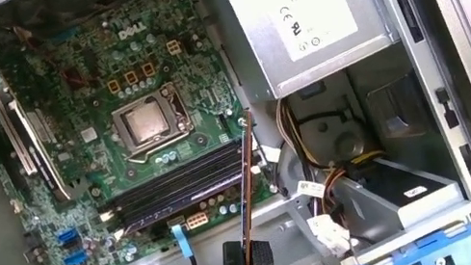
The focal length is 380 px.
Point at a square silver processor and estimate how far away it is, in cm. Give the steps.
Location: (155, 120)
Edges: (120, 139), (183, 105)
Span in pixels = sqrt((183 - 120)**2 + (139 - 105)**2) = 72 px
True span ~ 6.8 cm
Distance = focal length * true span / span in pixels = 380 * 6.8 / 72 = 35.9 cm
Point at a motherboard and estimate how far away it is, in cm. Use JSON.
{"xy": [109, 127], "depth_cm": 36.7}
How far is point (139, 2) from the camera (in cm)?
35.9
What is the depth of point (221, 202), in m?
0.371
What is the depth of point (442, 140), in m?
0.227
